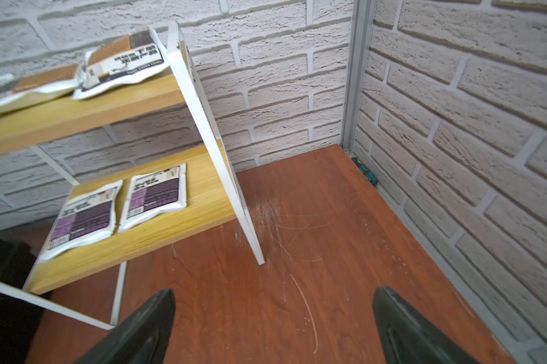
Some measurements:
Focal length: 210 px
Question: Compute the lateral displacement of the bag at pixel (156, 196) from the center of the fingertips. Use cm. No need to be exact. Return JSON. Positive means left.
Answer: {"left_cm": 19}

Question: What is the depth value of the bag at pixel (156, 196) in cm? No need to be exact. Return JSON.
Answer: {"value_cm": 32}

